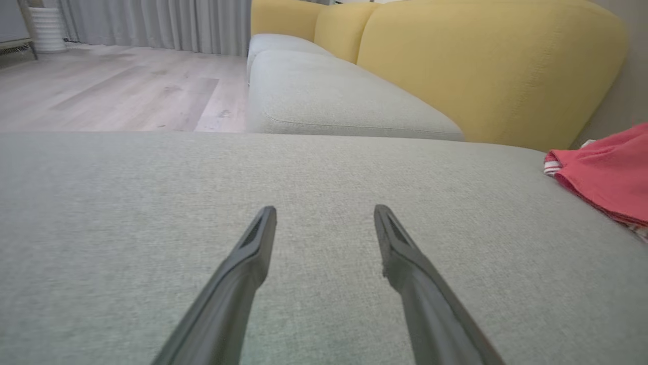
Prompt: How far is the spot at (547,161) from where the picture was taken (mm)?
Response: I'd say 351 mm.

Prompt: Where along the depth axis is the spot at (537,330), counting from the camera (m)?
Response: It's about 0.142 m away.

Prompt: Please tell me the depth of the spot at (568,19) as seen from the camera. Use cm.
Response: It's 48.9 cm away.

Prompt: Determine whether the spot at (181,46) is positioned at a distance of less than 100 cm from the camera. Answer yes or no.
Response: no

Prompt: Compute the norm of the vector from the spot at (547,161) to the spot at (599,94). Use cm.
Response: About 48.4 cm.

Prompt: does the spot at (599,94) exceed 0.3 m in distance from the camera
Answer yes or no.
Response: yes

